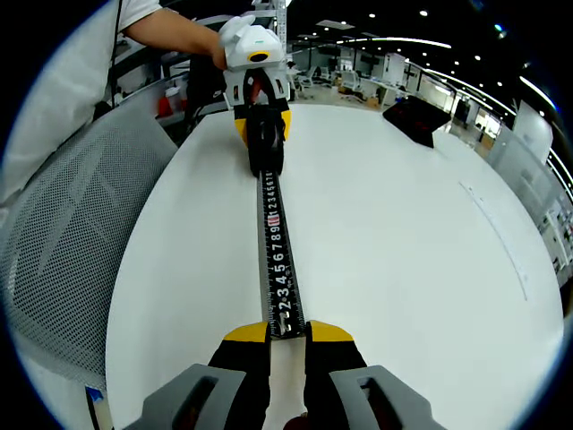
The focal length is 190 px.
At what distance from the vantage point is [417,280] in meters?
0.14

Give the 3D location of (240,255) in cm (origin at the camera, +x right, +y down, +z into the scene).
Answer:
(-4.3, 2.5, 16.4)

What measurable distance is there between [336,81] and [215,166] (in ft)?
16.55

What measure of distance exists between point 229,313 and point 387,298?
0.13 m

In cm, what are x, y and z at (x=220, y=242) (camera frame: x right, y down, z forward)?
(-6.5, 1.4, 17.3)

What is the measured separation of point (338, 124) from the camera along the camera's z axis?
0.38 m

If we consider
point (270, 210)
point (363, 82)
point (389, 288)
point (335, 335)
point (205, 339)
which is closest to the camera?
point (335, 335)

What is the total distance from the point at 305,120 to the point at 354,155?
0.609 ft

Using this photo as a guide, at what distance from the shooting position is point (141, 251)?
0.530ft

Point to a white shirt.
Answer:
(64, 89)

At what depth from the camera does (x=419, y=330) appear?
0.12m

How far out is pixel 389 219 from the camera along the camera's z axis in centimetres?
19.4

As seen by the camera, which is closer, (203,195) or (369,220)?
(369,220)

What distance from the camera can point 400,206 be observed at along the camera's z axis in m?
0.21

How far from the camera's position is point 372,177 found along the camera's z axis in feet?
0.80

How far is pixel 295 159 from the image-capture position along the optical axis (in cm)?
26.8

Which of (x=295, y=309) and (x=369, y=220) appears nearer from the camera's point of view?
(x=295, y=309)

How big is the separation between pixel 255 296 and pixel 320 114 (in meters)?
0.47
